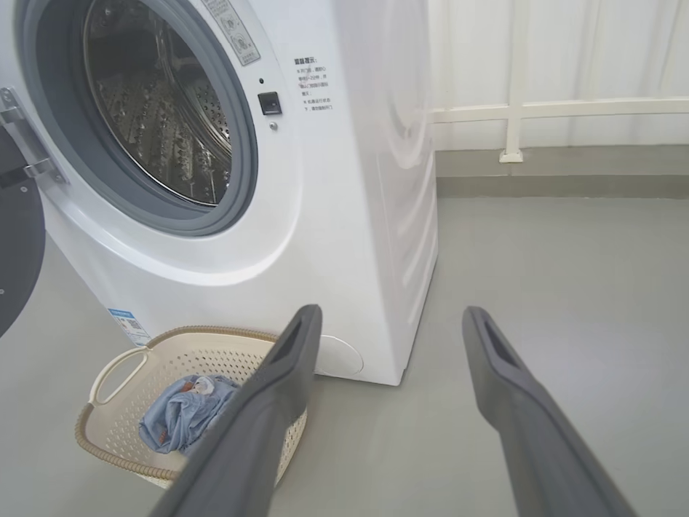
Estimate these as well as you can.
[INFO] the surface at (497,62) camera depth: 113.6 cm
[INFO] the surface at (4,68) depth: 51.1 cm
[INFO] distance the surface at (83,303) to the surface at (497,62): 144.8 cm
[INFO] point-to-point distance the surface at (4,68)–the surface at (182,389): 49.7 cm
[INFO] the surface at (533,83) range from camera: 111.2 cm
[INFO] measured depth of the surface at (83,303): 108.6 cm
[INFO] depth reading for the surface at (656,501): 38.2 cm
